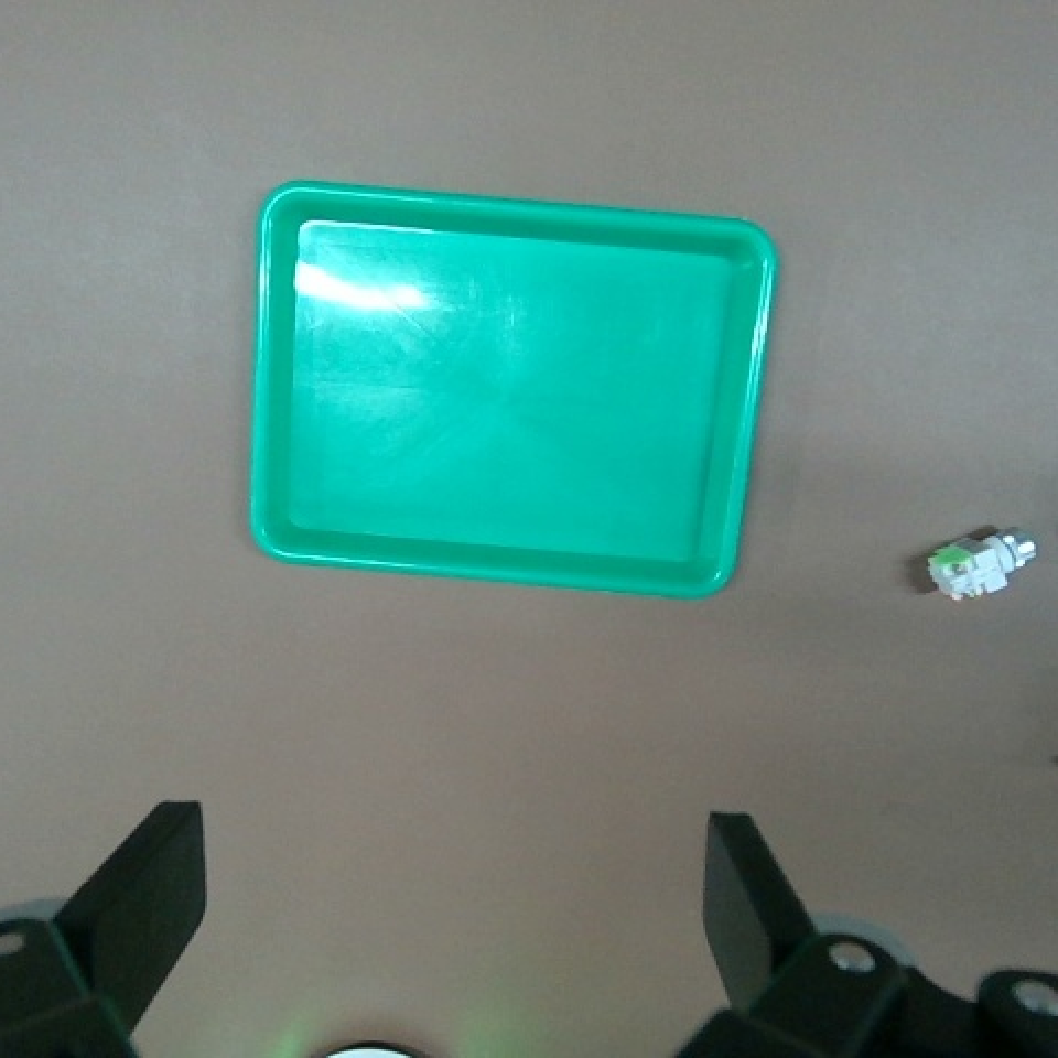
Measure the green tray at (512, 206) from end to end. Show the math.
Real size ≈ 34.1 cm
Edge pixels: (253, 369), (756, 412)
Size in the image = √((756 − 253)² + (412 − 369)²) = 505 px
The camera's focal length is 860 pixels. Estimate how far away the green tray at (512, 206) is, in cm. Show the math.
Depth = focal length × real size ÷ size in the image = 860 × 34.1 ÷ 505 = 58.1 cm
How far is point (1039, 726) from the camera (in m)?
0.644
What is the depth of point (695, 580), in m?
0.601
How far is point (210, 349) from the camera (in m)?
0.592
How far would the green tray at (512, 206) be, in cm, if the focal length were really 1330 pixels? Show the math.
Depth = focal length × real size ÷ size in the image = 1330 × 34.1 ÷ 505 = 89.8 cm
